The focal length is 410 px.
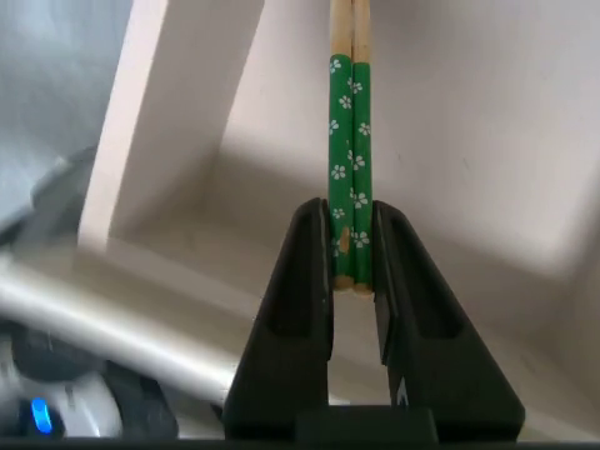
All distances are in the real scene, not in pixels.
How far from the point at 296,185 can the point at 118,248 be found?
6.33 inches

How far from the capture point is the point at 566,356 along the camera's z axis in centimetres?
30.4

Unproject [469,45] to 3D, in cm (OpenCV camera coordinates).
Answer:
(13.5, -14.3, 31.9)

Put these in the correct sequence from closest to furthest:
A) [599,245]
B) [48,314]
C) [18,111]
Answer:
[48,314] < [599,245] < [18,111]

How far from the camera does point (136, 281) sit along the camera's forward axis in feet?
0.763

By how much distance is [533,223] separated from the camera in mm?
334

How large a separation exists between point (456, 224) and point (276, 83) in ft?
0.637

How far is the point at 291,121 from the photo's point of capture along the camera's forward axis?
35.1 centimetres

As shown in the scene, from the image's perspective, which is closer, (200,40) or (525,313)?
(200,40)

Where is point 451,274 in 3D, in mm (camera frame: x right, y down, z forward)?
(132, 43, 350)

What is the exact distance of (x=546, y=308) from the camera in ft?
1.111

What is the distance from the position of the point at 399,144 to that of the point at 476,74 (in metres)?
0.082

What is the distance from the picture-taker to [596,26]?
0.997 ft

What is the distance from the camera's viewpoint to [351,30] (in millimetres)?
143

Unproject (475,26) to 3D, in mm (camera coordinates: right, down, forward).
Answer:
(139, -157, 315)

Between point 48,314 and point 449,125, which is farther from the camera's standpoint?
point 449,125

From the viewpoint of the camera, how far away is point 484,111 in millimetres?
326

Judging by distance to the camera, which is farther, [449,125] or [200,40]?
[449,125]

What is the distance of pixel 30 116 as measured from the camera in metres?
0.844

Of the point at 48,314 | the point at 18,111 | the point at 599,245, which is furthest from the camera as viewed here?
the point at 18,111

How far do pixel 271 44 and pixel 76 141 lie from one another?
0.655m

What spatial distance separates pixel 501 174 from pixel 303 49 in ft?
0.637

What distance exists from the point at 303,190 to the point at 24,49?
0.767m
